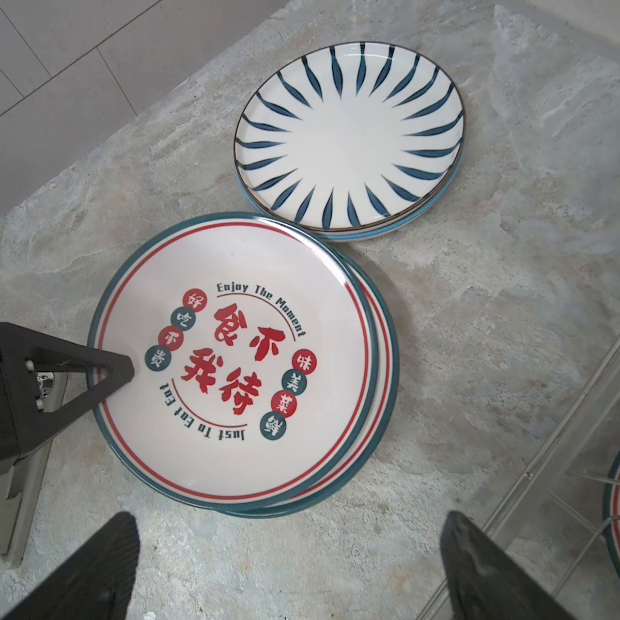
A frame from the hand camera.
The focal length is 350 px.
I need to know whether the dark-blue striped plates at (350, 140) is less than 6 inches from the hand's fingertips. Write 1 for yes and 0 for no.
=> 0
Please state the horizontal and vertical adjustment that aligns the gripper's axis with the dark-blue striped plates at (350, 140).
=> right 2.7 inches, up 3.6 inches
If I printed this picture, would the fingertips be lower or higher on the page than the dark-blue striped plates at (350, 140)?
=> lower
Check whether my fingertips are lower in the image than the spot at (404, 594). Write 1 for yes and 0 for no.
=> 0
